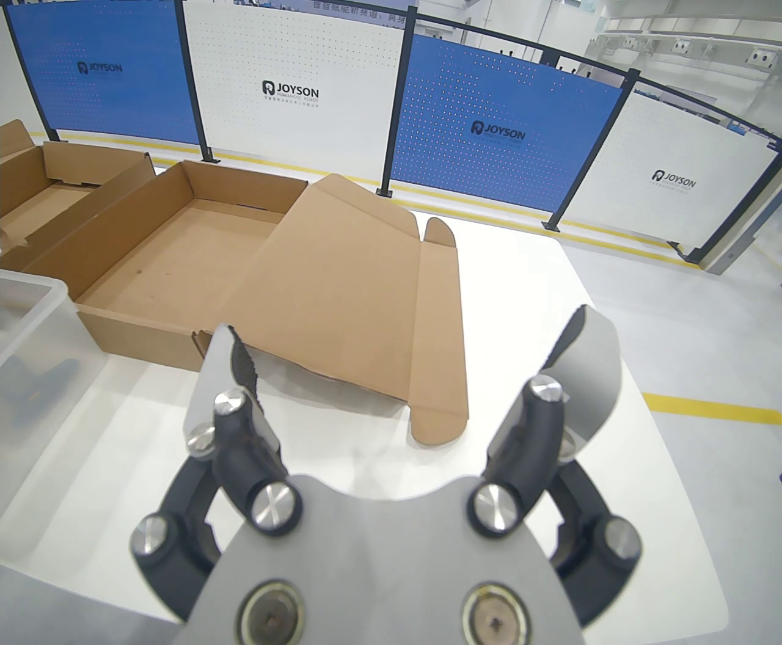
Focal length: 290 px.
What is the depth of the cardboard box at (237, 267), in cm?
35.9
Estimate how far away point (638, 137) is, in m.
1.981
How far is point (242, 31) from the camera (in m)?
1.768
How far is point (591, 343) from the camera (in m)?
0.085
